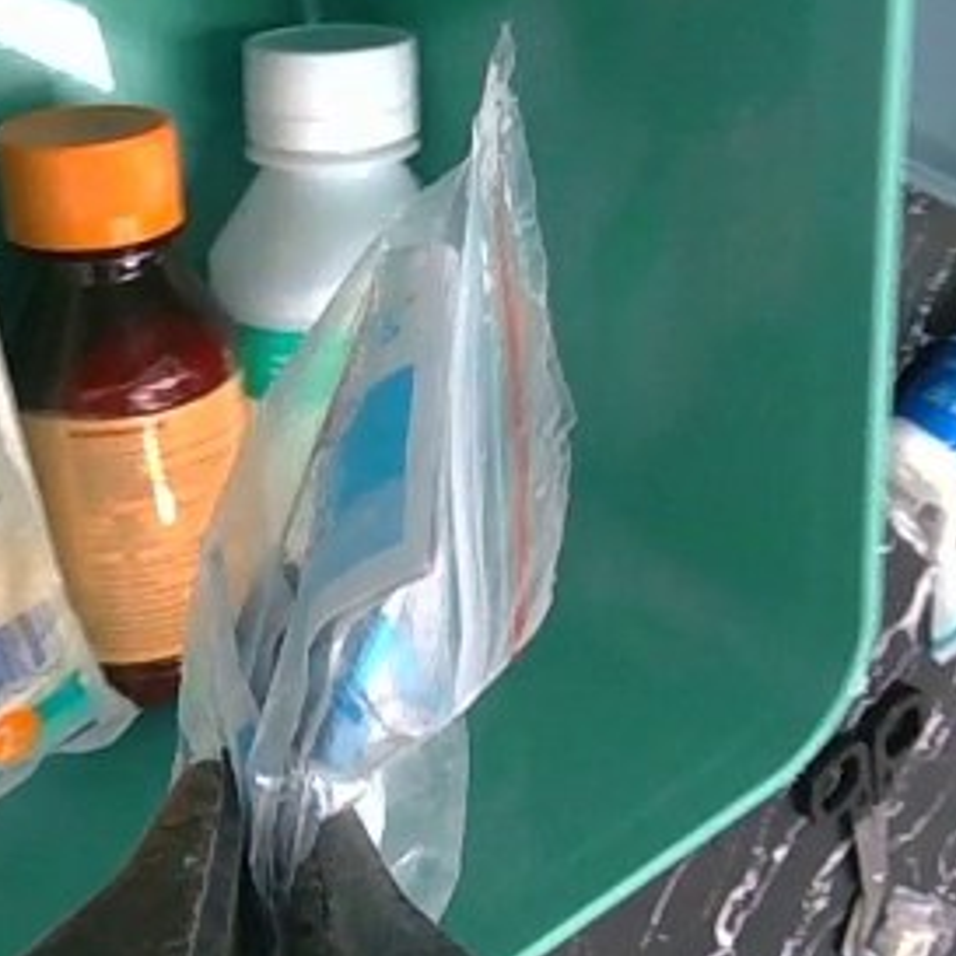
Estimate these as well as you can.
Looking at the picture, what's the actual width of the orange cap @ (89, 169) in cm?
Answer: Around 3 centimetres, I'd say.
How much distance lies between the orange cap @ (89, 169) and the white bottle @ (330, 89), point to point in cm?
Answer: My estimate is 4 centimetres.
